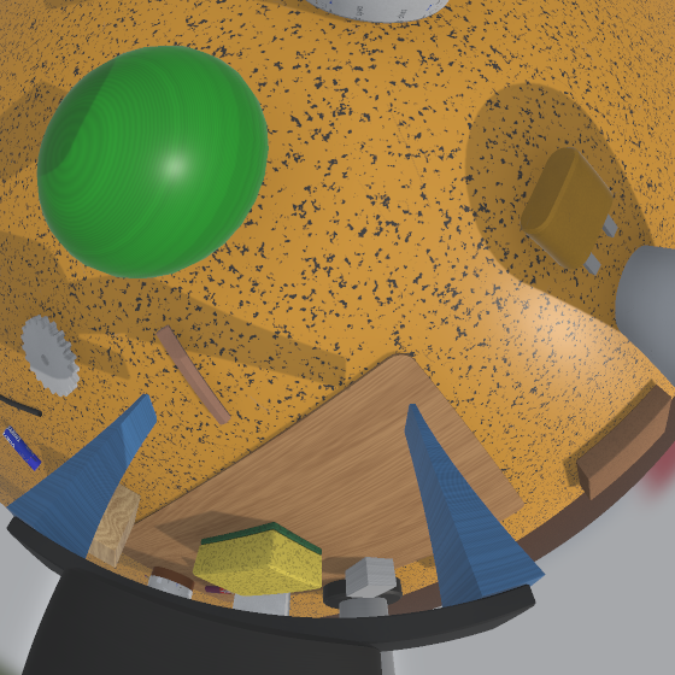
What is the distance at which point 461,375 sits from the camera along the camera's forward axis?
13.2 cm

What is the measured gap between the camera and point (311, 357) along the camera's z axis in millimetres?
126

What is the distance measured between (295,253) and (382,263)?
0.108ft

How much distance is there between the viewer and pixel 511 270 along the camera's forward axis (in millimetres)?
110

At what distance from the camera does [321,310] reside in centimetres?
11.7

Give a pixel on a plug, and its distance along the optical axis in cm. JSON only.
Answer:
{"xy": [569, 210], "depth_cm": 8.0}

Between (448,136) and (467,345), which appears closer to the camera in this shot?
(448,136)

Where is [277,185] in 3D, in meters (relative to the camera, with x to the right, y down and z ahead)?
(-0.021, -0.055, 0.096)

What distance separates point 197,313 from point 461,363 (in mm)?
119

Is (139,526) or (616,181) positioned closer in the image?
(616,181)

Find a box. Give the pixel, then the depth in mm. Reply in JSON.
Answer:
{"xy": [624, 442], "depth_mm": 147}

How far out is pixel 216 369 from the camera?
12.7cm

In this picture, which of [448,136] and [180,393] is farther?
[180,393]

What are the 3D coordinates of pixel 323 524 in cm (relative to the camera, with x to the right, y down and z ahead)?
(-1.0, 13.3, 18.2)

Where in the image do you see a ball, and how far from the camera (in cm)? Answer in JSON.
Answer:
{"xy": [152, 162], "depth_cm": 3.9}

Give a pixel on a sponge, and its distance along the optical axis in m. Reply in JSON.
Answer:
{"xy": [259, 562], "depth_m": 0.152}

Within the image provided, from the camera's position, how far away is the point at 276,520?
0.18 metres

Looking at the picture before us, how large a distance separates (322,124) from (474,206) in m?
0.07

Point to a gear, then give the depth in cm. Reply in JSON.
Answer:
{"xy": [58, 354], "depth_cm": 11.5}

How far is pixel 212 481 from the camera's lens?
6.31 inches

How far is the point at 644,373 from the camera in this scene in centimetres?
14.1

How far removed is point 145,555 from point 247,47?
0.46 m

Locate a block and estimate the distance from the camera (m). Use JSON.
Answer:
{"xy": [115, 526], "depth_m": 0.142}
